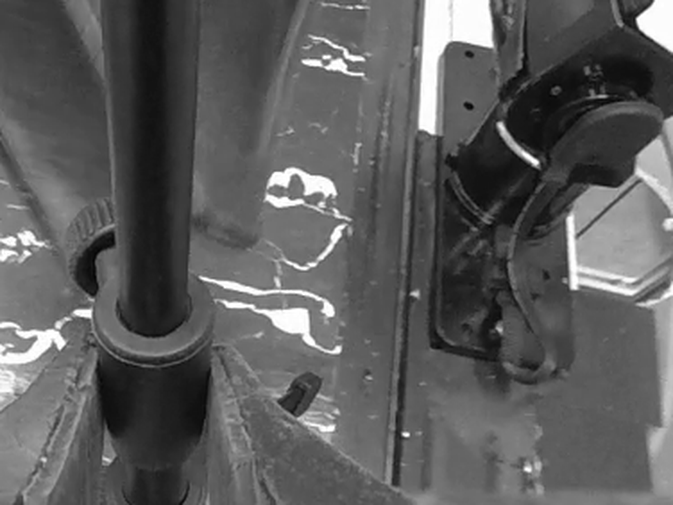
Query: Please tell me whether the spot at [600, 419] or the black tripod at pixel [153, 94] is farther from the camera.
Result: the spot at [600, 419]
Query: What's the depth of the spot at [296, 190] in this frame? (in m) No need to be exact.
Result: approx. 0.42 meters
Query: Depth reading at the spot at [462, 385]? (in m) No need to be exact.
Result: approx. 0.39 meters
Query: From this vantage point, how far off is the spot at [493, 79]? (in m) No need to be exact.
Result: approx. 0.48 meters
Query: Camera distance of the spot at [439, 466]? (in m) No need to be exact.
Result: approx. 0.37 meters
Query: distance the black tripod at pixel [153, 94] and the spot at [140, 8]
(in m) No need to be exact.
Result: approx. 0.01 meters
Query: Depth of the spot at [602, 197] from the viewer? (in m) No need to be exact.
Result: approx. 0.47 meters
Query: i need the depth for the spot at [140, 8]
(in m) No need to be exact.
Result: approx. 0.08 meters
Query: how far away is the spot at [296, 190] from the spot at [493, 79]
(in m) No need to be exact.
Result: approx. 0.15 meters
